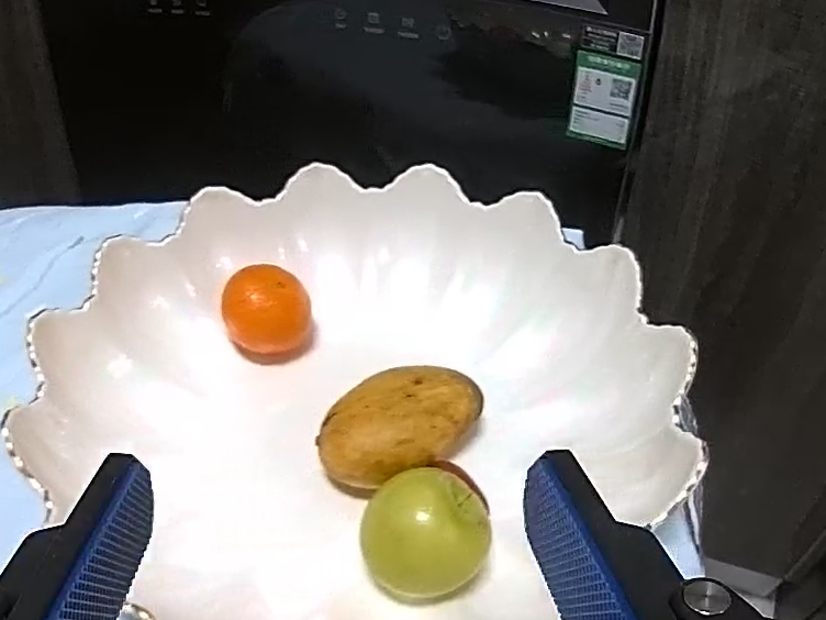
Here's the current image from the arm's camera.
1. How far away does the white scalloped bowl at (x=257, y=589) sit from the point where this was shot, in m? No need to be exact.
0.24 m.
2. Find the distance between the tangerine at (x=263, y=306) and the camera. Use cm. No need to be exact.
33 cm.
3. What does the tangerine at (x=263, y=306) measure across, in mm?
44 mm.
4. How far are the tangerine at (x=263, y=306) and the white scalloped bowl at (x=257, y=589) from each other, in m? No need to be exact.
0.14 m.
